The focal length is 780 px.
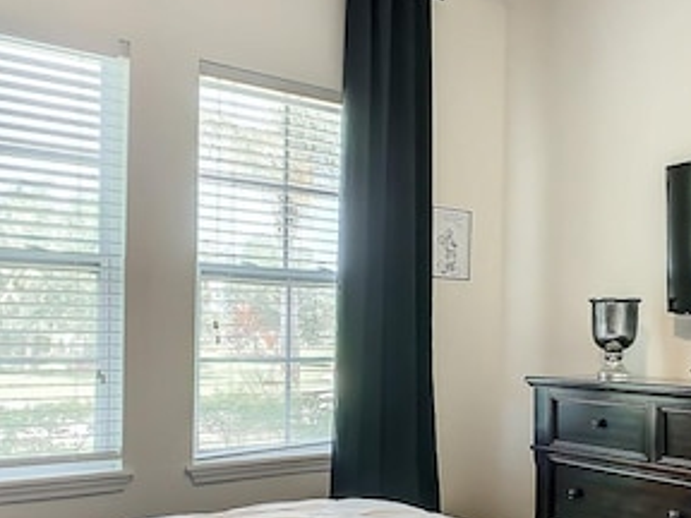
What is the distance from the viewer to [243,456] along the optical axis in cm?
311

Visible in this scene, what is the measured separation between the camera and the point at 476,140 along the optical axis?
3.91 metres

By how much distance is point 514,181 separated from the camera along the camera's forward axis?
394cm

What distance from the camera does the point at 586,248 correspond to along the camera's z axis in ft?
11.6

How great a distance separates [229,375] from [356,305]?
1.93 ft

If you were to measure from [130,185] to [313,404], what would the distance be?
113cm

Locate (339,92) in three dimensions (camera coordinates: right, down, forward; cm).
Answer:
(-1, -69, 350)

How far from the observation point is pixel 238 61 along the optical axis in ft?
10.7

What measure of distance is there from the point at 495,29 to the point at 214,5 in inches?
57.9

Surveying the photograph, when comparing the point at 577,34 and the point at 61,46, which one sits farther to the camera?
the point at 577,34

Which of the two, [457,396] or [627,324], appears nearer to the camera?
[627,324]

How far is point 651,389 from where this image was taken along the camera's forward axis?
2.52 metres

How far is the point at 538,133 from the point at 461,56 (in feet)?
1.69

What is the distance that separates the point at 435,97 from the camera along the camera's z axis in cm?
378

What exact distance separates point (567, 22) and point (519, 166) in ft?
2.23

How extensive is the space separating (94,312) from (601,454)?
190 cm

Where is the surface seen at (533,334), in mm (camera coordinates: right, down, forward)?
(919, 371, 3727)

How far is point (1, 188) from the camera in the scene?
110 inches

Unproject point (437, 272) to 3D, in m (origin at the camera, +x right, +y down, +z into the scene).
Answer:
(0.44, 0.07, 3.70)

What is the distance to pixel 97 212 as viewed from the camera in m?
2.97
